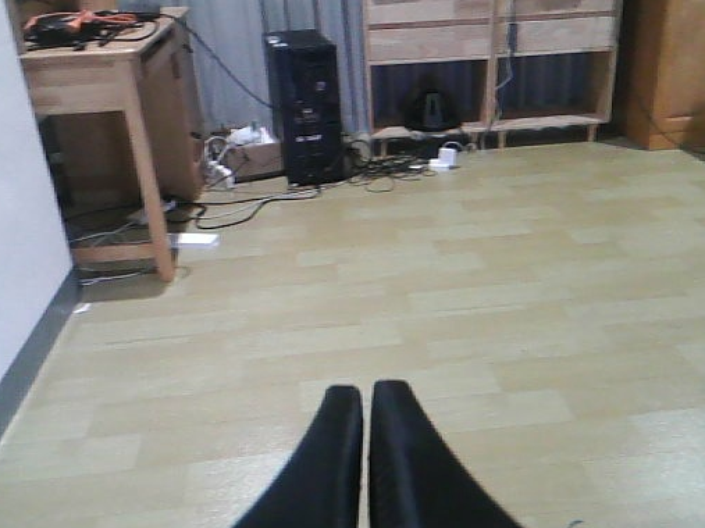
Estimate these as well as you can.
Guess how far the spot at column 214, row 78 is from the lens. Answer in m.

3.49 m

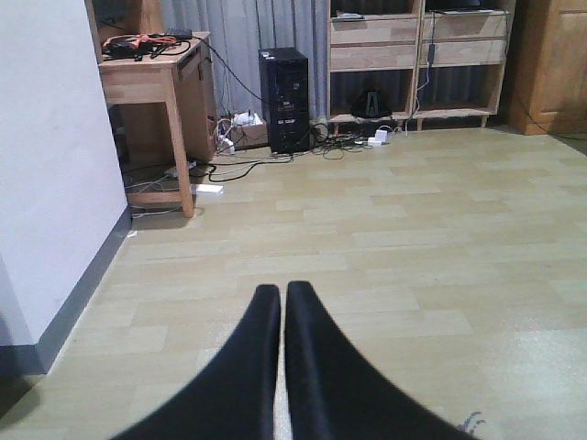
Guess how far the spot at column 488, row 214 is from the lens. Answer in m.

2.09 m

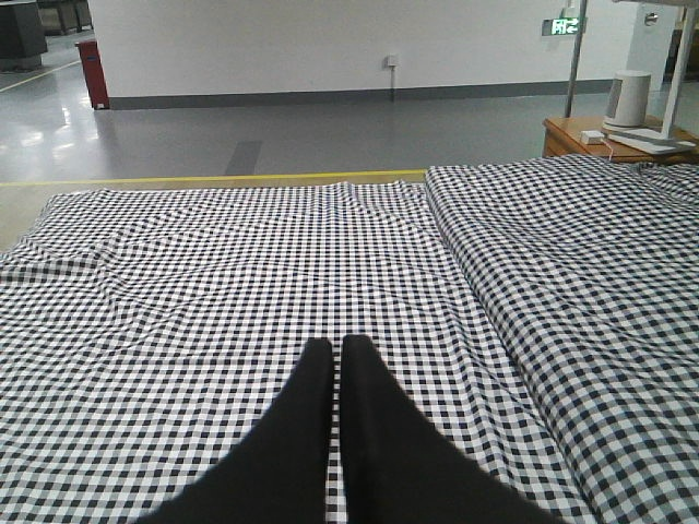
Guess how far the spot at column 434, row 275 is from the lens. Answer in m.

1.04 m

